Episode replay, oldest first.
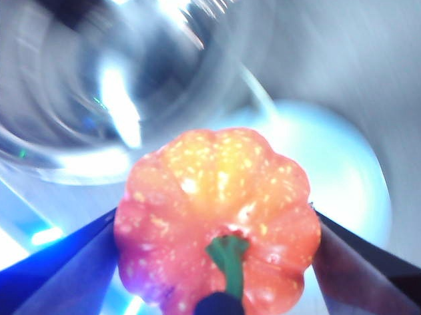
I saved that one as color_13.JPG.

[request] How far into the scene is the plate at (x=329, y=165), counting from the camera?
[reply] 32.0cm
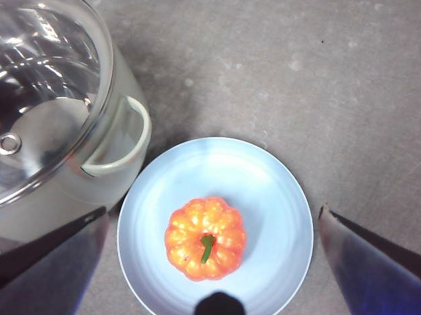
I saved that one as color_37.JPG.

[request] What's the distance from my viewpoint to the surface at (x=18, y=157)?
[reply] 37.0cm
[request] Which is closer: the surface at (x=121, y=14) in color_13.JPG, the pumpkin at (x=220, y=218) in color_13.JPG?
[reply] the pumpkin at (x=220, y=218) in color_13.JPG
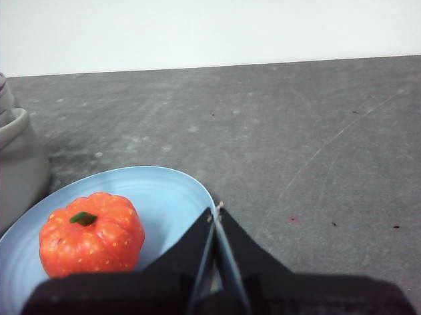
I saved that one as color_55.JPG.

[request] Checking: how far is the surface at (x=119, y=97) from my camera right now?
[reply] 65.0cm
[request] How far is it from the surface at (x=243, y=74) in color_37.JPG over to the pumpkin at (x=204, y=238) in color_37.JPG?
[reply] 23.7cm
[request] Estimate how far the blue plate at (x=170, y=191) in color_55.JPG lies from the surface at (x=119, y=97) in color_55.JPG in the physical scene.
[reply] 38.5cm
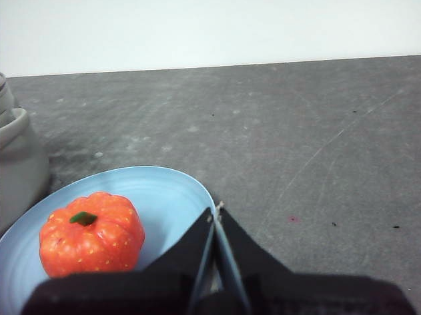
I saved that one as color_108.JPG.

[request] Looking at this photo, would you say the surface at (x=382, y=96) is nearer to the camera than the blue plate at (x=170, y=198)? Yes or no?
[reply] no
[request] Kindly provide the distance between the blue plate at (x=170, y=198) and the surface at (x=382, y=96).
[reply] 39.1cm
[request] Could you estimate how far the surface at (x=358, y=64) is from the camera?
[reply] 63.4cm
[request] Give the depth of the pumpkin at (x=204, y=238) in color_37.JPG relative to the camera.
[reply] 27.1cm
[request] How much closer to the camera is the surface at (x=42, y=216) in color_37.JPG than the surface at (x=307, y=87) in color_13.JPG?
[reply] 7.9cm
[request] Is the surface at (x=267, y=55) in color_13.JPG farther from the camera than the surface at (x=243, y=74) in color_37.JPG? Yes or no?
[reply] no
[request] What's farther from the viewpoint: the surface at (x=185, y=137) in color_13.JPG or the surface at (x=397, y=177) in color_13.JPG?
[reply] the surface at (x=397, y=177) in color_13.JPG
